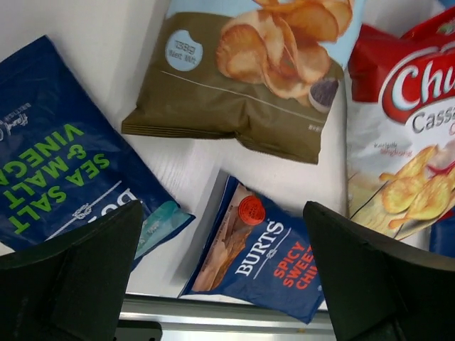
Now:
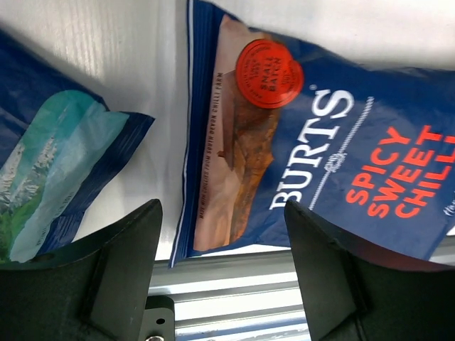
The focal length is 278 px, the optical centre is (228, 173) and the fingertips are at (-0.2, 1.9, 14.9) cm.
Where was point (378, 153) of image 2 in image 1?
[291, 253]
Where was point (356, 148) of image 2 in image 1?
[281, 249]
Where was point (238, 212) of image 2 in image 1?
[220, 271]
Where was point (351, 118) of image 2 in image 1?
[281, 235]
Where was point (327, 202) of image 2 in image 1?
[264, 274]
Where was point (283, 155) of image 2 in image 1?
[249, 246]
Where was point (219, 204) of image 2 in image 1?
[213, 265]
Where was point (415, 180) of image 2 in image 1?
[305, 268]
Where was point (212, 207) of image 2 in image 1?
[210, 266]
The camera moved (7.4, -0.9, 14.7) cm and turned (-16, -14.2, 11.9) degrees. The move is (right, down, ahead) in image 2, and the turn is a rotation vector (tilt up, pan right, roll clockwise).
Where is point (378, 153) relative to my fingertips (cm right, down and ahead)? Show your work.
Same point in image 1: (291, 253)
Lens distortion: small
With the camera's turn undone = (291, 253) rotated by (16, 14.2, -11.9) degrees = (374, 154)
Parallax in x = 374 − 378 = -4 px, too small to triangulate
Depth by eye ≈ 14.3 cm
Right of the camera = (x − centre x) × depth / focal length = (378 − 228) × 14.3 / 278 = 7.7 cm
Down from the camera = (y − centre y) × depth / focal length = (153 − 173) × 14.3 / 278 = -1.0 cm
Offset = (right, down, depth) − fingertips = (7.7, -1.0, 14.3) − (-0.2, 1.9, 14.9) = (7.9, -2.9, -0.6) cm
Is that point where the fingertips would close? no
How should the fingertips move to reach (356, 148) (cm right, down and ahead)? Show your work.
Same point in image 1: (281, 249)
Lens distortion: small
With the camera's turn undone = (281, 249) rotated by (16, 14.2, -11.9) degrees = (362, 152)
Parallax in x = 362 − 356 = 6 px, too small to triangulate
Depth by eye ≈ 14.1 cm
Right of the camera = (x − centre x) × depth / focal length = (356 − 228) × 14.1 / 278 = 6.5 cm
Down from the camera = (y − centre y) × depth / focal length = (148 − 173) × 14.1 / 278 = -1.3 cm
Offset = (right, down, depth) − fingertips = (6.5, -1.3, 14.1) − (-0.2, 1.9, 14.9) = (6.7, -3.2, -0.8) cm
Is that point where the fingertips would close? no
